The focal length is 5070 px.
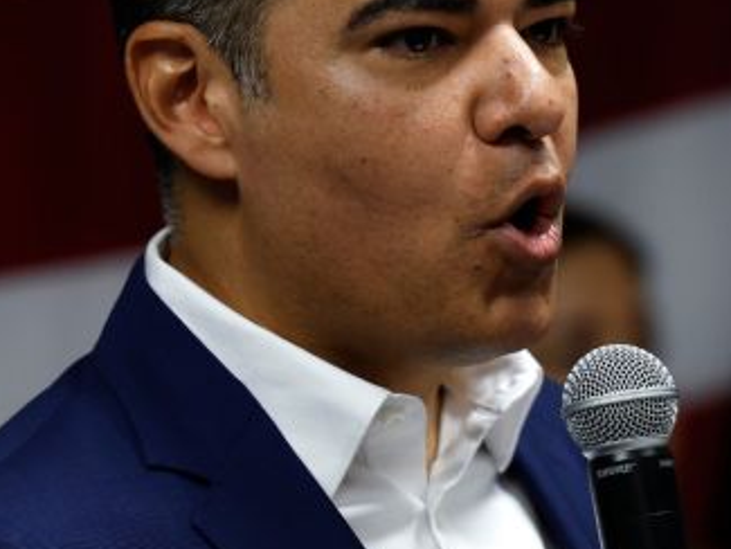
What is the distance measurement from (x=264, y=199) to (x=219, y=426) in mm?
145

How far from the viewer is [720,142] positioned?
6938 mm

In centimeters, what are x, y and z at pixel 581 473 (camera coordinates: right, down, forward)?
(15, 14, 359)

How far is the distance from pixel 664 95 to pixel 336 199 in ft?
12.6

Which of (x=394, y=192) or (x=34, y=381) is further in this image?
(x=34, y=381)

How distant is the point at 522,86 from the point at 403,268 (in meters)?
0.14

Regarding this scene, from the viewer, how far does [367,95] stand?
3.00 meters

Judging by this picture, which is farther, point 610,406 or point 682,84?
point 682,84

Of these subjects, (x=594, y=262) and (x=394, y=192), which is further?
(x=594, y=262)

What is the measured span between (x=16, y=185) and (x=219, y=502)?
2.87 m

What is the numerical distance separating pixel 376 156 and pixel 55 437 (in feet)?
0.85

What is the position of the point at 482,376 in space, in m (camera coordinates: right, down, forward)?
(0.08, 0.07, 3.32)

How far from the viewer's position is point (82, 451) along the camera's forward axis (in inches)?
119

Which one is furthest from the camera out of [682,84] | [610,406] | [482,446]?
[682,84]

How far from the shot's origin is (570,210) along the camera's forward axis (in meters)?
6.31

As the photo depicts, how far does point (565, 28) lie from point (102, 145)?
2.74 m

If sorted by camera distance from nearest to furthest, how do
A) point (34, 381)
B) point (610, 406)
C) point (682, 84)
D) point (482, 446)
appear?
point (610, 406) → point (482, 446) → point (34, 381) → point (682, 84)

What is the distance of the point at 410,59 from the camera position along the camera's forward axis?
3.00 m

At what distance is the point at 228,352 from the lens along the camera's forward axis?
3144 mm

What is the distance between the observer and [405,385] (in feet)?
10.6

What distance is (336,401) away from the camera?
10.2 ft

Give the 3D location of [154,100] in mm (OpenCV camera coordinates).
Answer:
(-132, -109, 3175)

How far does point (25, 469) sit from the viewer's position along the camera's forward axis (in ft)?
9.73
